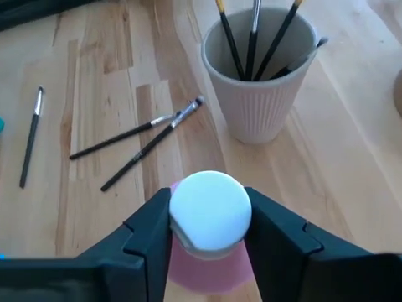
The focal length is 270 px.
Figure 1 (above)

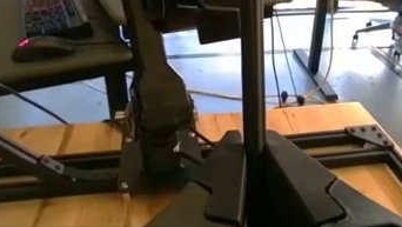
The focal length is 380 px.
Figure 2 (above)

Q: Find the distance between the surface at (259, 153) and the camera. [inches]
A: 3.6
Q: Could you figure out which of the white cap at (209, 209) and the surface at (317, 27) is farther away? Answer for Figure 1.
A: surface at (317, 27)
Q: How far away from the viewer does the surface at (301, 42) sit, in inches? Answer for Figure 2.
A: 121.9
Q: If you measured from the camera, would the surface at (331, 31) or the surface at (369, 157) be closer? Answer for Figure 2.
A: surface at (369, 157)
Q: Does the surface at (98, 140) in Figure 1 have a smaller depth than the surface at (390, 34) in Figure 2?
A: Yes
